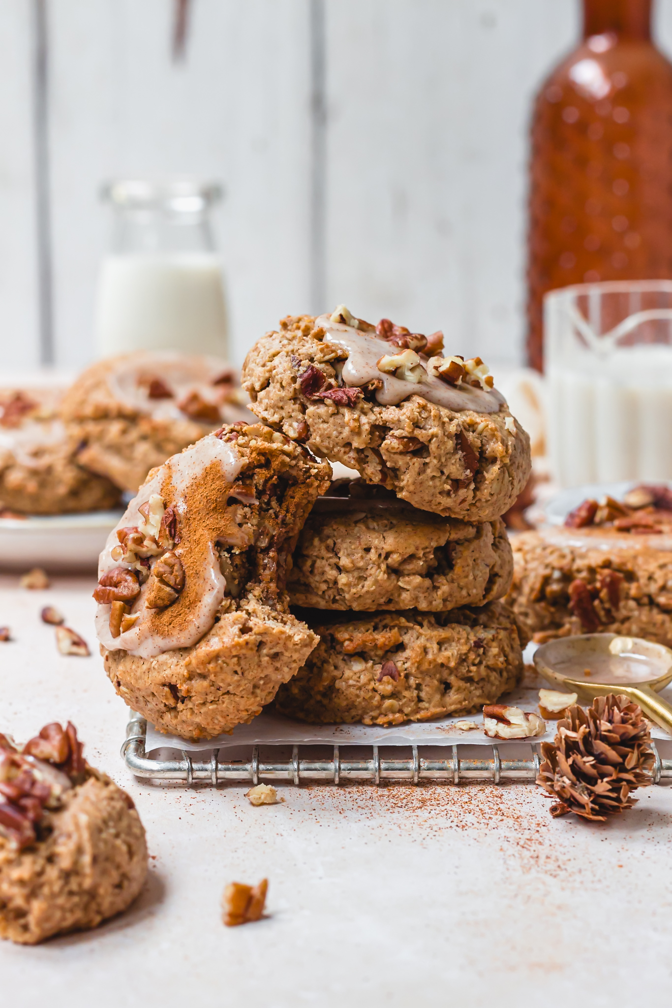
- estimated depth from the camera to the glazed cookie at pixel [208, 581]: 42 cm
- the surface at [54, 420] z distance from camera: 62 cm
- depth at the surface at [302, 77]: 96 cm
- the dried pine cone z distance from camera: 40 cm
